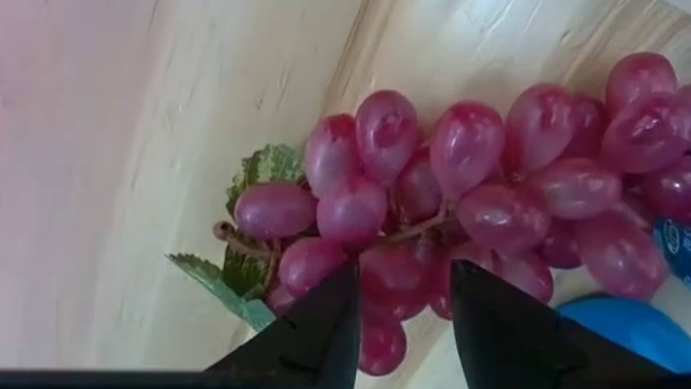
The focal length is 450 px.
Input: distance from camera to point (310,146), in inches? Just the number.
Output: 4.8
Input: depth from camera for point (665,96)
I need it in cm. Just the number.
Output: 10.3
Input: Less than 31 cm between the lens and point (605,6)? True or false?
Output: true
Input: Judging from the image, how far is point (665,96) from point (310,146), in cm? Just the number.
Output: 8.8
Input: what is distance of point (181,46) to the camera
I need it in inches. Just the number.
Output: 5.2
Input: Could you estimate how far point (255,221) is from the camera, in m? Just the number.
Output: 0.124
